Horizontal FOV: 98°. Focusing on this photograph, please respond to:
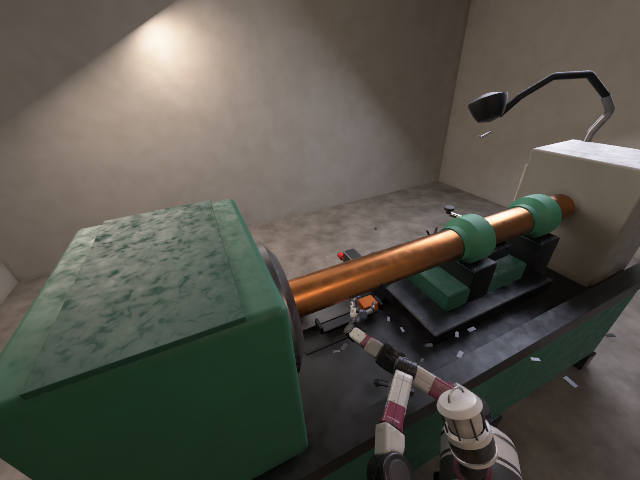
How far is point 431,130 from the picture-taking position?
5321 mm

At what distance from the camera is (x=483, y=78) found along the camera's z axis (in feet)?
15.070

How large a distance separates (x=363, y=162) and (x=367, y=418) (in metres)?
4.489

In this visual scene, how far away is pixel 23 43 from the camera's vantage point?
2.740 meters

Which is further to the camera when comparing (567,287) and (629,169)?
(567,287)

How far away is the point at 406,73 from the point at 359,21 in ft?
3.738

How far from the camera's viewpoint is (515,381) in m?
1.643

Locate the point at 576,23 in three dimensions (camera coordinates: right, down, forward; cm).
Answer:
(314.5, -265.4, 340.3)

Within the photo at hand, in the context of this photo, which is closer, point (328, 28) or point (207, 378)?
point (207, 378)

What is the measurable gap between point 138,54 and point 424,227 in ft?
14.140

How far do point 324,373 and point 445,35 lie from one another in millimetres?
5506

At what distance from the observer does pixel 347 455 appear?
3.349ft

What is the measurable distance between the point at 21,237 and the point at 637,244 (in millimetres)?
5993

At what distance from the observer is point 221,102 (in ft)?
12.038

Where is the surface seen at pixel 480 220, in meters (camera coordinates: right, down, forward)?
(0.844, -0.102, 1.459)

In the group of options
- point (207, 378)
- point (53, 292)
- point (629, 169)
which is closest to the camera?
point (207, 378)

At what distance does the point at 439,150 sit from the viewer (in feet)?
18.498

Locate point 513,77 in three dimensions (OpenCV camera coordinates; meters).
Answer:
(2.917, -2.450, 4.185)

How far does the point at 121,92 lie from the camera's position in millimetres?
3210

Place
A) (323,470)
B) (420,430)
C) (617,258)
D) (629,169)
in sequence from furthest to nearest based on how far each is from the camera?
(617,258) > (629,169) > (420,430) > (323,470)

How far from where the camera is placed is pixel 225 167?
406.6 cm

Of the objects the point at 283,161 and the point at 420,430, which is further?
the point at 283,161

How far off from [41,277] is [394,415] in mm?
4878
